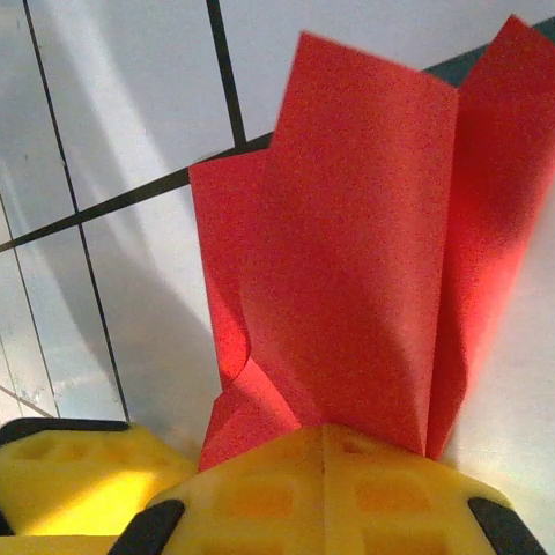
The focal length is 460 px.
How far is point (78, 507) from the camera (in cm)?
12.1
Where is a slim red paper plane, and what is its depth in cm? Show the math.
Location: (364, 242)
Opposite edges: (386, 61), (399, 444)
Apparent span = sqrt((399 - 386)^2 + (444 - 61)^2) = 383 px
Real span ≈ 6.0 cm
Distance from the camera = focal length * real span / apparent span = 460 * 6.0 / 383 = 7.2 cm
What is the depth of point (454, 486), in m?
0.066
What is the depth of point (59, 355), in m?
0.221
